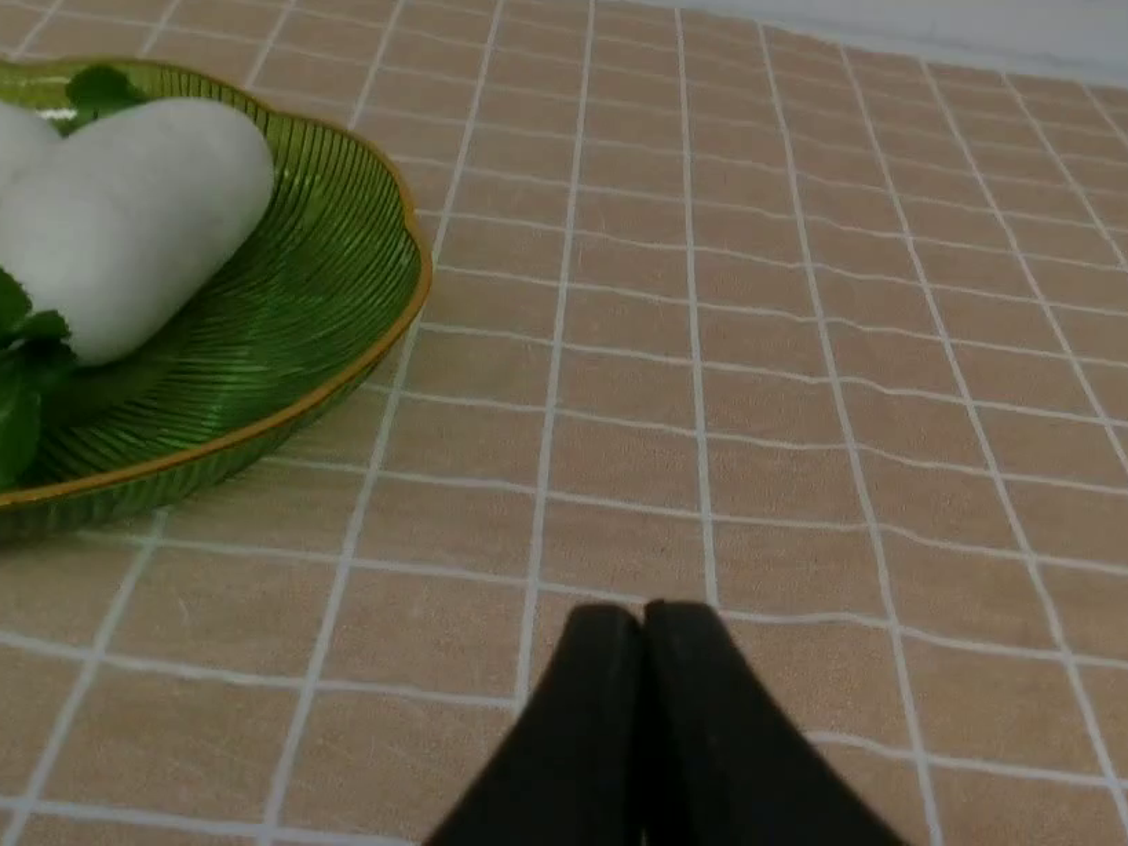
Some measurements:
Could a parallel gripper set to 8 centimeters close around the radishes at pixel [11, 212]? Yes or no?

Yes.

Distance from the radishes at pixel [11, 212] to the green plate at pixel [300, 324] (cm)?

8.8 centimeters.

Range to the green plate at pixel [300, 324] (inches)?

15.7 inches.

